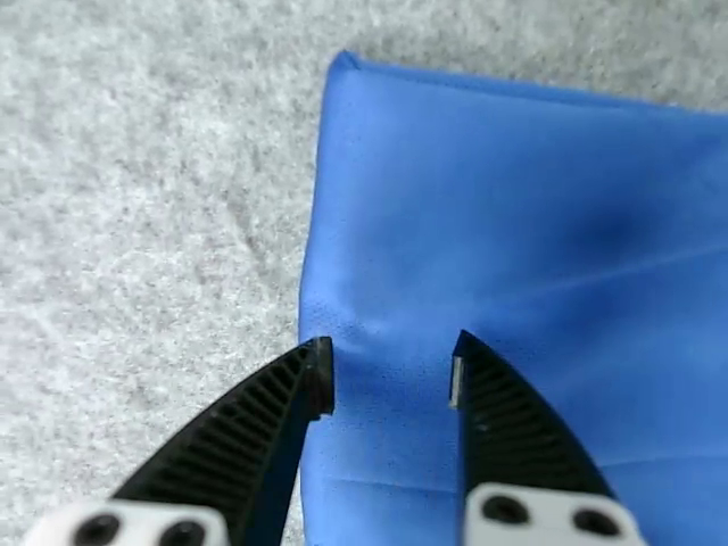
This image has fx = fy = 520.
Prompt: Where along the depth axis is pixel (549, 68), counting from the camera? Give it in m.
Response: Approximately 0.121 meters

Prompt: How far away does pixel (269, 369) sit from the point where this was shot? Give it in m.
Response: Approximately 0.112 meters

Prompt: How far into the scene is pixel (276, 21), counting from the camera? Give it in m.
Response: Approximately 0.117 meters

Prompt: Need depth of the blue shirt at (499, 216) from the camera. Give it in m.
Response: Approximately 0.127 meters

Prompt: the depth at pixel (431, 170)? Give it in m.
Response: Approximately 0.123 meters

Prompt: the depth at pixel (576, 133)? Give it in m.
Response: Approximately 0.117 meters

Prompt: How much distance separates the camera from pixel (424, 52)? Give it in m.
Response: Approximately 0.120 meters

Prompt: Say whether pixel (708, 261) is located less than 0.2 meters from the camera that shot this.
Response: Yep

